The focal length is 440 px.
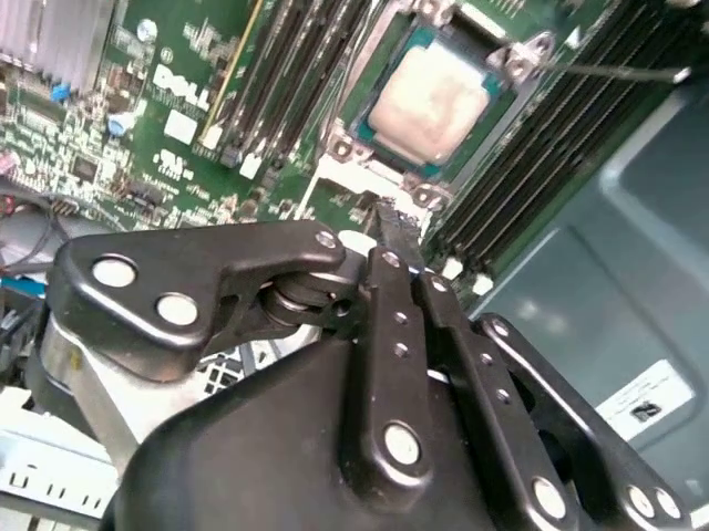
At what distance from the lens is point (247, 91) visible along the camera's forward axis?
0.20 meters

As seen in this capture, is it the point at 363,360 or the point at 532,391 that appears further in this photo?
the point at 532,391

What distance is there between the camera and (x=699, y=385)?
135 mm

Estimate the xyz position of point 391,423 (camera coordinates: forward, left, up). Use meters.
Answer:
(0.064, -0.006, -0.023)

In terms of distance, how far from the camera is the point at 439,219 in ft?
0.77

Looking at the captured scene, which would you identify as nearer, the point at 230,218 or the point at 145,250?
the point at 145,250

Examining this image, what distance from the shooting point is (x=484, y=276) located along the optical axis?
0.24 meters

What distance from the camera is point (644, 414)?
146 mm

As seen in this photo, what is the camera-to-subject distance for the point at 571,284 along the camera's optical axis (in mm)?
202

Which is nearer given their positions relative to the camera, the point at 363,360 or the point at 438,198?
the point at 363,360

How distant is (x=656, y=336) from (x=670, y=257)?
32 mm

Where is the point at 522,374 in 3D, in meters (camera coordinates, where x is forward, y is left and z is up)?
(0.107, -0.041, -0.027)

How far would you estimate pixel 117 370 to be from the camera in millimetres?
67

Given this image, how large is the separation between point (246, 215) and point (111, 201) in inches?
2.83

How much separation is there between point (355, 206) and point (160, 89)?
4.22 inches

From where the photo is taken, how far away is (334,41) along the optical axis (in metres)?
0.19

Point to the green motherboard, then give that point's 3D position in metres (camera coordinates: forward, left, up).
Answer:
[167, 111], at (0.205, 0.087, 0.072)

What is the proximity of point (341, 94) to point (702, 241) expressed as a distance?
0.506 feet

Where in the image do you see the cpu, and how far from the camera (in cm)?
(431,102), 19.3 cm
